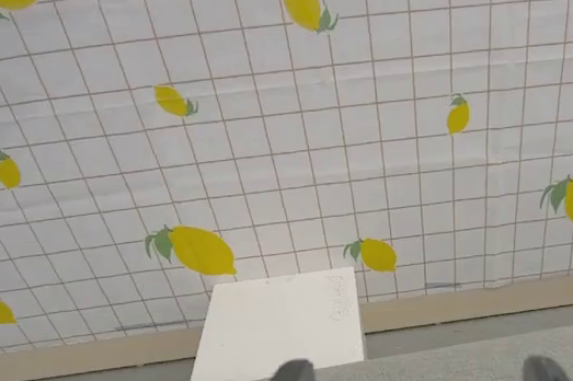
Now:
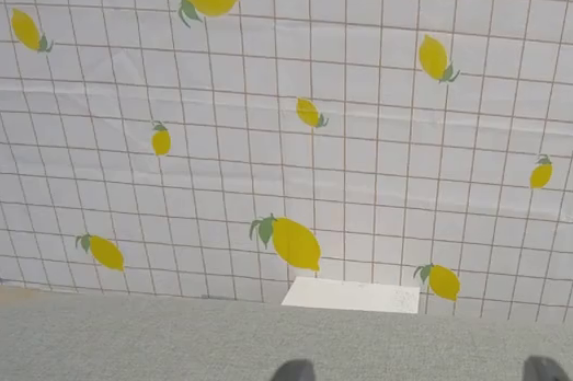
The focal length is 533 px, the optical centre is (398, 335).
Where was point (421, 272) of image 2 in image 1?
[350, 250]
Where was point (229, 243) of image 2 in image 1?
[127, 267]
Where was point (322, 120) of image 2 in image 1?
[191, 107]
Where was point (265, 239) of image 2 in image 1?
[166, 253]
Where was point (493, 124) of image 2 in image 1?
[392, 70]
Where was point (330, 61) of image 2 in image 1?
[180, 34]
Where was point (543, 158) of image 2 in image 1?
[457, 97]
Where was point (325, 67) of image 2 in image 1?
[177, 42]
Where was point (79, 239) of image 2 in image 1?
out of view
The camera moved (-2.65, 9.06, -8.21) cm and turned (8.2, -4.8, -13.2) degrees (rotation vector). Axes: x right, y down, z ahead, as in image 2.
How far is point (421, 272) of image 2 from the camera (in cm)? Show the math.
Match in image 1: (350, 250)
Lens distortion: small
Without the rotation = (350, 250) rotated by (-8.2, 4.8, 13.2) degrees = (406, 323)
Disparity in y = 323 - 272 = 51 px
Pixels from centre = 323 - 335 = -12 px
Depth = (focal length * move down - pixels from centre * move ahead) / disparity = (533 * 9.06 - (-12) * (-8.21)) / 51 = (4828.98 - 98.52) / 51 = 4730.46 / 51 = 92.8 cm
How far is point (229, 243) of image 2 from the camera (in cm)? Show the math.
Match in image 1: (127, 267)
Lens distortion: small
Without the rotation = (127, 267) rotated by (-8.2, 4.8, 13.2) degrees = (197, 292)
Disparity in y = 292 - 243 = 49 px
Pixels from centre = 292 - 335 = -43 px
Depth = (focal length * move down - pixels from centre * move ahead) / disparity = (533 * 9.06 - (-43) * (-8.21)) / 49 = (4828.98 - 353.03) / 49 = 4475.95 / 49 = 91.3 cm
